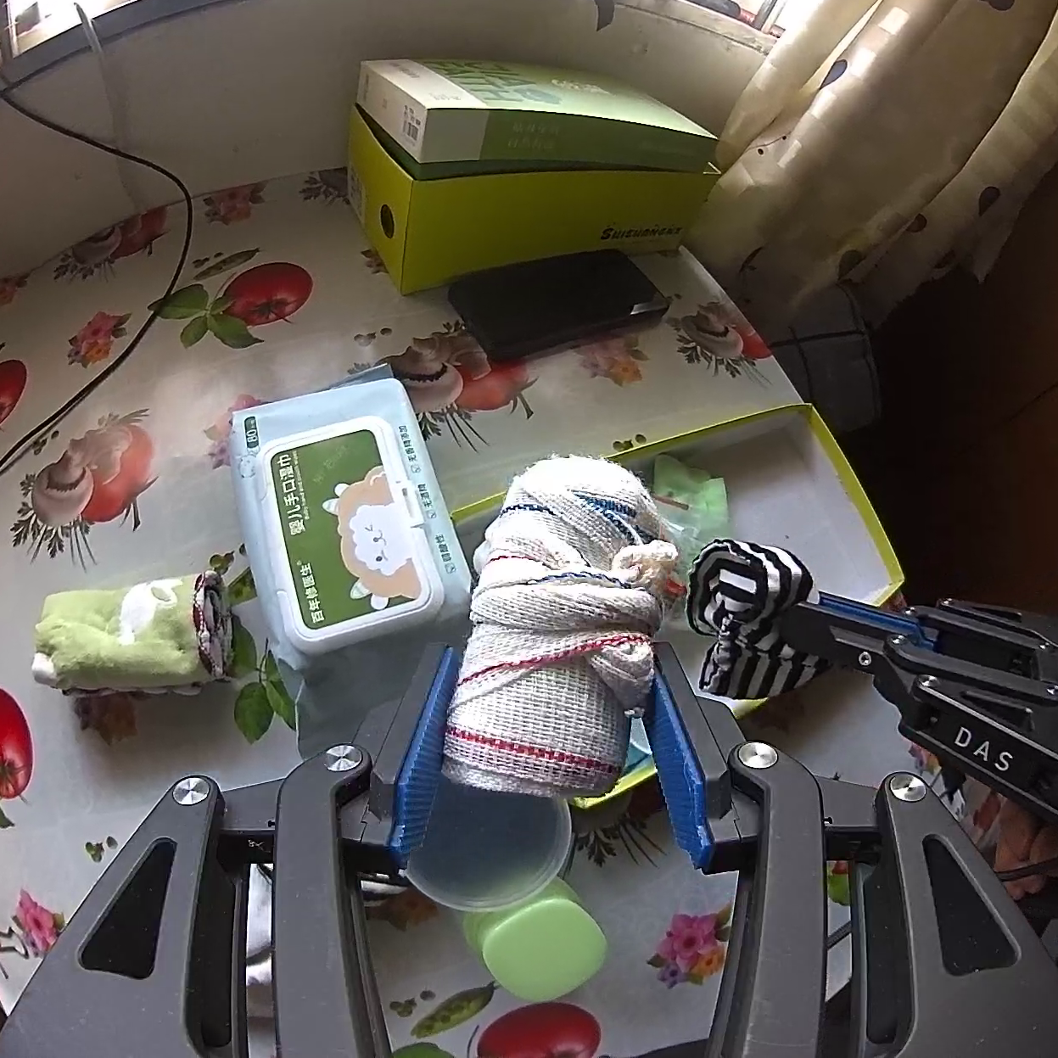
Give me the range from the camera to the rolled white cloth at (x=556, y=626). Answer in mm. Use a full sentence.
In this image, the depth of the rolled white cloth at (x=556, y=626) is roughly 103 mm.
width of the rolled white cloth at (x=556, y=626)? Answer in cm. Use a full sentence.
The estimated width of the rolled white cloth at (x=556, y=626) is 3.9 cm.
